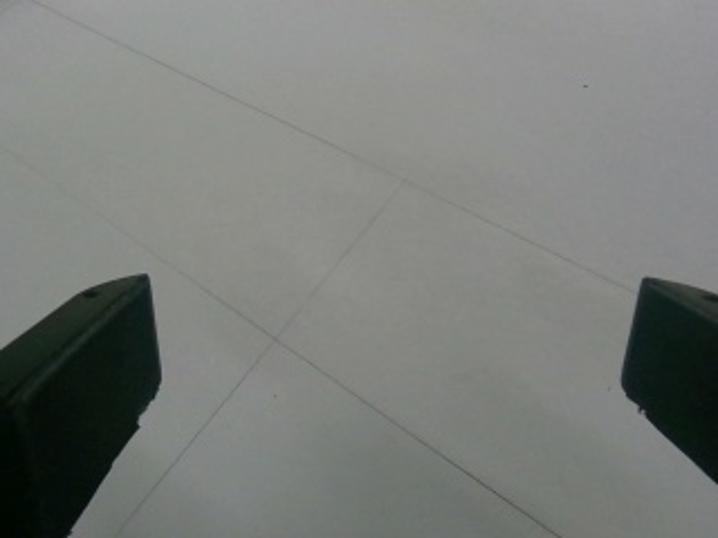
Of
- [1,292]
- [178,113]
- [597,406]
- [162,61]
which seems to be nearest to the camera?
[597,406]

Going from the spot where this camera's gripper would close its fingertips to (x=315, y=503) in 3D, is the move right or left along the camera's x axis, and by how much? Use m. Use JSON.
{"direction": "left", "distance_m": 0.020}

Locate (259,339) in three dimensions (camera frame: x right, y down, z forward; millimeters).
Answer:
(-40, 28, 193)

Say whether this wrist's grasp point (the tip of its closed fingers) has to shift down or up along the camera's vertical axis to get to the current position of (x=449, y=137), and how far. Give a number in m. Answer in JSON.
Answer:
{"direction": "up", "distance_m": 0.070}

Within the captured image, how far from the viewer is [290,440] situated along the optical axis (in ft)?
0.569

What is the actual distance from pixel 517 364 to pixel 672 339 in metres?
0.102

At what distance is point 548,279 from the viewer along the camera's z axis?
0.645 feet

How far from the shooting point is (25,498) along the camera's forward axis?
2.33 inches

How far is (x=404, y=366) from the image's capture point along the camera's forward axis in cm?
18.4

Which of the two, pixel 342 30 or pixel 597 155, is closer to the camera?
pixel 597 155

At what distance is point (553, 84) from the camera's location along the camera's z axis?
0.248 metres

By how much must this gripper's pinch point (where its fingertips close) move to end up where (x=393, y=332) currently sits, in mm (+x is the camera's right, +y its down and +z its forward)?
(8, 18, 78)

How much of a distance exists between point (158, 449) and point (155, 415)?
1.2cm

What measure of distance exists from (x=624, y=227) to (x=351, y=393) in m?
0.133

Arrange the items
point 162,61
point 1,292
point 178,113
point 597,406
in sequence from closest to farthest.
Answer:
1. point 597,406
2. point 1,292
3. point 178,113
4. point 162,61

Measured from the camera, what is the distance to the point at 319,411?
0.178m

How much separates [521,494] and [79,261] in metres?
0.204

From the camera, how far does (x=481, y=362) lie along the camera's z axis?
183mm

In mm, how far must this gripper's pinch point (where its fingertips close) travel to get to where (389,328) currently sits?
81

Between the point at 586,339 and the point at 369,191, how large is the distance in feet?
0.357

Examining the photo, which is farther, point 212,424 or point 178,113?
point 178,113

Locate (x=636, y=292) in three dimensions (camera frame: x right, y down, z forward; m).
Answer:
(0.107, 0.009, 0.191)

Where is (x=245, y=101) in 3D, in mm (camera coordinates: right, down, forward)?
(-61, -89, 258)

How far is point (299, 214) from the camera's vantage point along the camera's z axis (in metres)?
0.220

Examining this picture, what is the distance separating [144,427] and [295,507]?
6.4 cm

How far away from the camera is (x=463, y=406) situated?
175 mm

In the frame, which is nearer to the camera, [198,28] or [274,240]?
[274,240]
